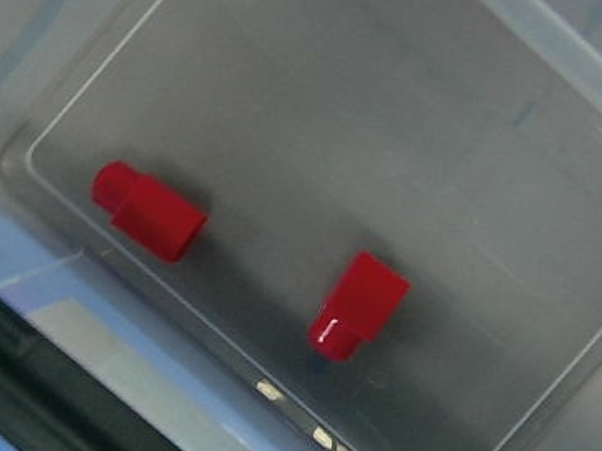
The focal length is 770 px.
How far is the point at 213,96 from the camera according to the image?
0.426 metres

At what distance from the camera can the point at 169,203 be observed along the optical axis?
1.293ft

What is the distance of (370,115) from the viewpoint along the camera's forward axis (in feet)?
1.398

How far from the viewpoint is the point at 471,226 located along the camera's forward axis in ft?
1.398

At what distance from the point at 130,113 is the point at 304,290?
0.136 meters

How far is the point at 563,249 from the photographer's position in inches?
16.77

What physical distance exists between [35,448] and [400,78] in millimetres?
270

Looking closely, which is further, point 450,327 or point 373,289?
point 450,327

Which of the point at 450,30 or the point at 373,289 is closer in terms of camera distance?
the point at 373,289

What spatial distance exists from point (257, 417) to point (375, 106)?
184 mm

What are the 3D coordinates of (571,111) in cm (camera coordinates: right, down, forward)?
(15.1, -6.3, 42.6)

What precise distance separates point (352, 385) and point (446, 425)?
0.059 metres

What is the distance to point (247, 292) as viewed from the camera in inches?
16.80

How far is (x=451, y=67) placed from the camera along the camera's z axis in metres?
0.426

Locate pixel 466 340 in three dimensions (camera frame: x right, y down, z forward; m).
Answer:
(0.094, 0.065, 0.427)

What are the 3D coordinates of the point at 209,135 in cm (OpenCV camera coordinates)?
(-5.0, -4.9, 42.6)

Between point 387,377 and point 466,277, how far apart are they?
0.235 feet

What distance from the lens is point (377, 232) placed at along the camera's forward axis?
0.427m

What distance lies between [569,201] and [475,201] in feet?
0.176

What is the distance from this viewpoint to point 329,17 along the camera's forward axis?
16.77 inches
